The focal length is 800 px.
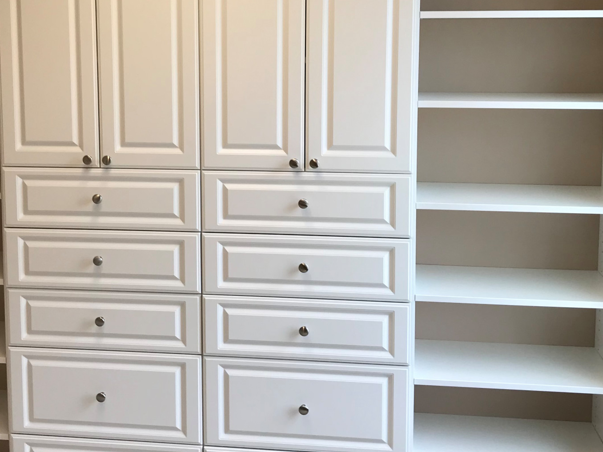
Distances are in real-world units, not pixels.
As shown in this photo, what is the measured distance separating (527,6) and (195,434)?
1.81 metres

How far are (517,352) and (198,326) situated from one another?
1.12m

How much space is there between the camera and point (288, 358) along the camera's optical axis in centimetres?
257

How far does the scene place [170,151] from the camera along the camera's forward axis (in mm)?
2452

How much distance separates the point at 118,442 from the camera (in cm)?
265

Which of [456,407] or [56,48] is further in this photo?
[456,407]

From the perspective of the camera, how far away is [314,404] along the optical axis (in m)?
2.58

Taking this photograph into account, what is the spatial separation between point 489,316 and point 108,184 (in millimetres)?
1437

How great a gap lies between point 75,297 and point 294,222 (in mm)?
762

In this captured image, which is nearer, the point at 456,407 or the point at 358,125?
the point at 358,125

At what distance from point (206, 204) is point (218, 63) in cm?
44

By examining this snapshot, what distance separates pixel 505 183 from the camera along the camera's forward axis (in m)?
2.85

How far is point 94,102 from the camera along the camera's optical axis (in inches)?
95.4

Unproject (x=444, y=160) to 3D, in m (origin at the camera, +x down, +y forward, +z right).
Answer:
(-0.24, 2.85, 0.50)

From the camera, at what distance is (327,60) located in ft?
7.77

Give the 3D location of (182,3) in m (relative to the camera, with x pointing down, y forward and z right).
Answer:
(-0.68, 2.35, -0.36)

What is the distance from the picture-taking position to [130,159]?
246 centimetres

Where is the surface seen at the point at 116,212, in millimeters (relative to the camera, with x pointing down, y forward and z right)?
(-43, 2503, -590)

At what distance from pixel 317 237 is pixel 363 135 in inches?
13.7

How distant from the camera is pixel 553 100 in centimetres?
247
